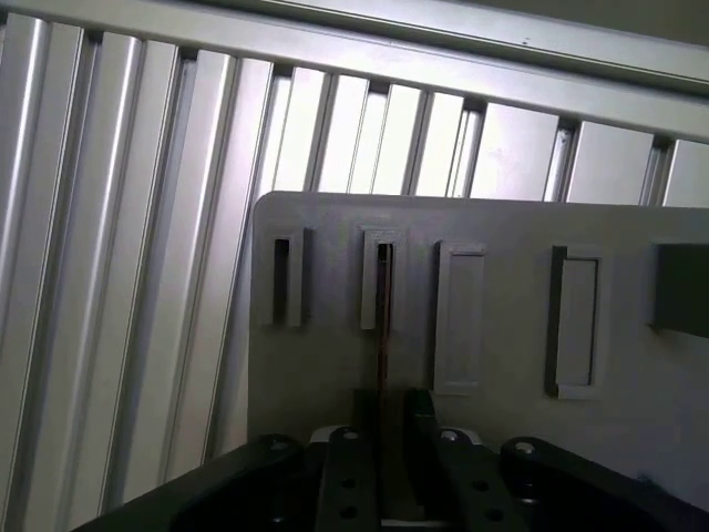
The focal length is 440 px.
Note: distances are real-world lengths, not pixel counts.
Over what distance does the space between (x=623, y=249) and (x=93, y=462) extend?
233 mm

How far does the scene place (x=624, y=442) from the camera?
0.569 ft

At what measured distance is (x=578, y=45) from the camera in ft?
0.57

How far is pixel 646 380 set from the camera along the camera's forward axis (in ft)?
0.56

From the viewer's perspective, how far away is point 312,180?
17.8 centimetres

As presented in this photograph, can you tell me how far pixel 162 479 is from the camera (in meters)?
0.18

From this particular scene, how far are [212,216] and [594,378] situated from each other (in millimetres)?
163

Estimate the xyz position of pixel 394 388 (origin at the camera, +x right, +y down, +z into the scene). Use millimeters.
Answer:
(16, 46, 172)

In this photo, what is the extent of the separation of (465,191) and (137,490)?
185 millimetres

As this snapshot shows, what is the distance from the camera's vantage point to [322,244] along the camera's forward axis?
17.0 centimetres

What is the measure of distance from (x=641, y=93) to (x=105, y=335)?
0.24m

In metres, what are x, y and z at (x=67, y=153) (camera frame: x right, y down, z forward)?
(-0.119, -0.049, 0.179)

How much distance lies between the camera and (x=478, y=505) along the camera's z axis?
7.9 cm

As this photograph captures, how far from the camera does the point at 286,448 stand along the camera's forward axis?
0.10 metres

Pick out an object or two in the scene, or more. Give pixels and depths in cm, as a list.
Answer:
- ram [384,299]: 16.4 cm
- holder [515,323]: 17.1 cm
